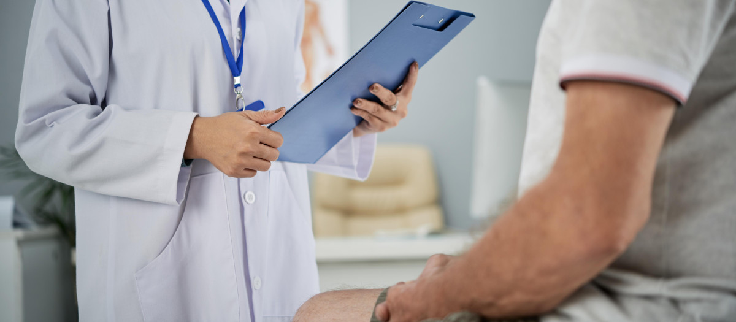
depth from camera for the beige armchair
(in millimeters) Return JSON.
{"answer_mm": 2116}

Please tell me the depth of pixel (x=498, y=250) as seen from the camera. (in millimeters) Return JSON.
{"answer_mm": 388}

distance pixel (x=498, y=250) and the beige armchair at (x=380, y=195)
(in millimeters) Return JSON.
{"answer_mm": 1730}

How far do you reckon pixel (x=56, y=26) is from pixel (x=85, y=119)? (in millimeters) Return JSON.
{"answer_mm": 100}

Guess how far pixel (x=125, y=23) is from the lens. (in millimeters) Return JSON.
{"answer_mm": 644}

